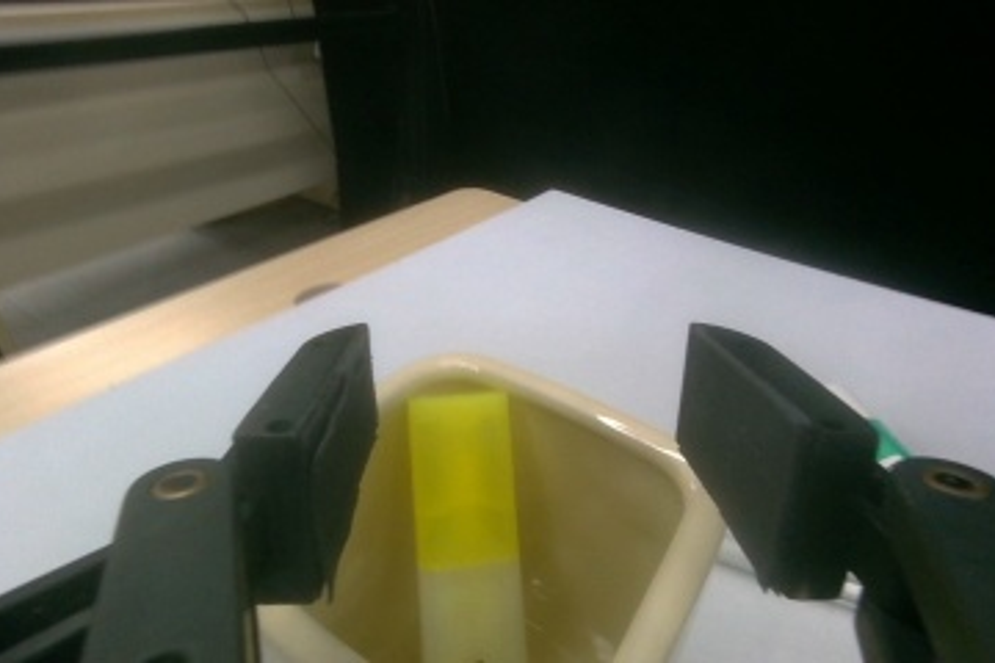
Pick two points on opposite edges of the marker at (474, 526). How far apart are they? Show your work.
Real size ≈ 2.4 cm
Endpoints: (415, 530), (517, 524)
Apparent size = √((517 − 415)² + (530 − 524)²) = 102 px
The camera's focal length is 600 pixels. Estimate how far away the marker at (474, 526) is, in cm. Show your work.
Distance = focal length × real size / apparent size = 600 × 2.4 / 102 = 14.1 cm
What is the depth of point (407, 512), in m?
0.158
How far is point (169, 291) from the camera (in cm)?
166.3
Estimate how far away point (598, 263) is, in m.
0.438
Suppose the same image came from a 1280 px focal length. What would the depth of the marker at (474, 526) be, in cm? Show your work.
Distance = focal length × real size / apparent size = 1280 × 2.4 / 102 = 30.1 cm
